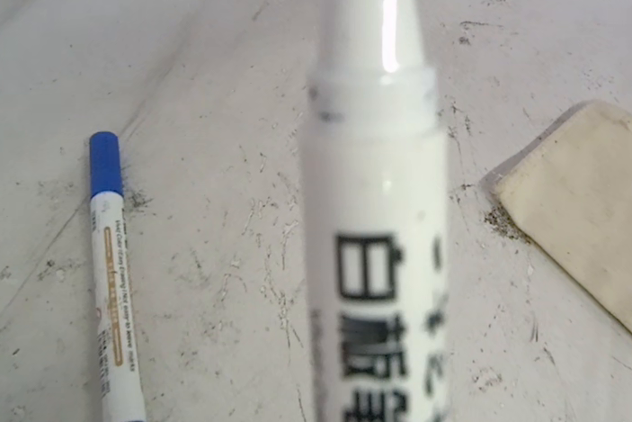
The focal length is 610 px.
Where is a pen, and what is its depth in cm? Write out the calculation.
Pixel: (376, 212)
Edges: (305, 258), (446, 255)
Apparent size = √((446 − 305)² + (258 − 255)²) = 141 px
Physical size ≈ 1.2 cm
Distance from the camera = focal length × physical size ÷ apparent size = 610 × 1.2 ÷ 141 = 5.2 cm
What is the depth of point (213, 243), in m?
0.282
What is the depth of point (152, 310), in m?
0.256
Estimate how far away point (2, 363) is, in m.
0.231
